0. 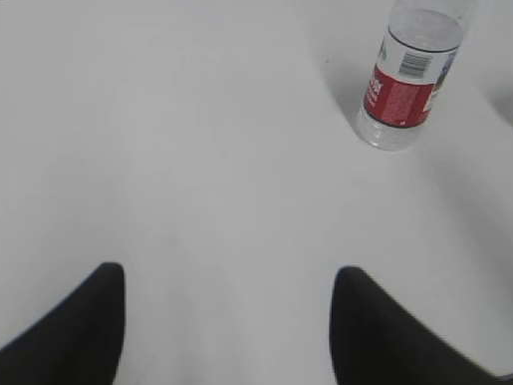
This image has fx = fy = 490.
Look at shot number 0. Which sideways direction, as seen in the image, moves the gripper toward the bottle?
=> Right.
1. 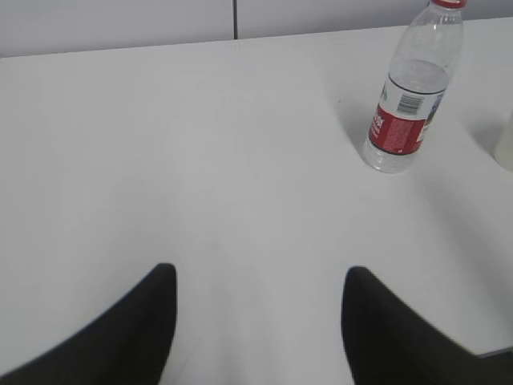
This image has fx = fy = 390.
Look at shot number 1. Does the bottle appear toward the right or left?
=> Right.
